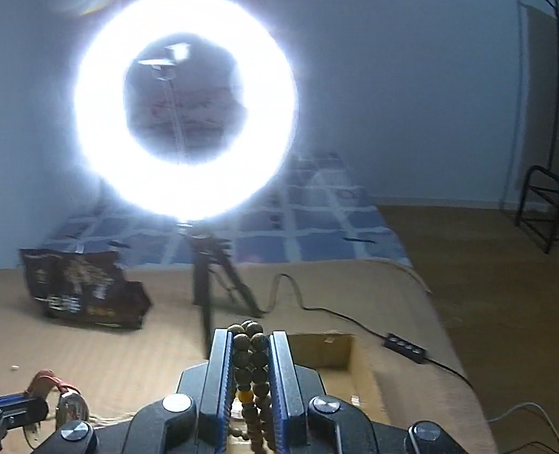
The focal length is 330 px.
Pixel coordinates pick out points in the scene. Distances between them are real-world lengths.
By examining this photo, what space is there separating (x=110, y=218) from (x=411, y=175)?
5.000 feet

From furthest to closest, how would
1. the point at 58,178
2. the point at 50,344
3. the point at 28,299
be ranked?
the point at 58,178 > the point at 28,299 > the point at 50,344

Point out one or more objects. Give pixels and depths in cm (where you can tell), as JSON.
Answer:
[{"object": "box", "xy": [323, 344], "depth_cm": 40.7}, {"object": "watch", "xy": [71, 408], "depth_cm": 15.6}, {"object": "wooden bead necklace", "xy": [254, 363]}]

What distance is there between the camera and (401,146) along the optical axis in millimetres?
1674

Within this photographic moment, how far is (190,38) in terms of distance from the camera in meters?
0.304

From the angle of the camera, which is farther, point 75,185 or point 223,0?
point 75,185

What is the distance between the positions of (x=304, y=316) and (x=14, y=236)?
0.796 metres

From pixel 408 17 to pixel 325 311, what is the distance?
1574mm

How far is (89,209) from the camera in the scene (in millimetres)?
1015

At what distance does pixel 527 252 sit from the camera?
4.401ft

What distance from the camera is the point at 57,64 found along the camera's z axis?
2.764 ft

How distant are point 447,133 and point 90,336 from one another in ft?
6.084

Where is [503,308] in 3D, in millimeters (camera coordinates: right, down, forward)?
(839, 279, 1001)

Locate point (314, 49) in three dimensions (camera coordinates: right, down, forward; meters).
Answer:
(0.189, -0.864, 1.452)

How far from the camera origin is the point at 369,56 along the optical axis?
4.802 feet

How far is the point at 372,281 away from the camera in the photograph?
617mm

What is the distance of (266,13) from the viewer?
136.4cm

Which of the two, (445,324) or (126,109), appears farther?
(445,324)
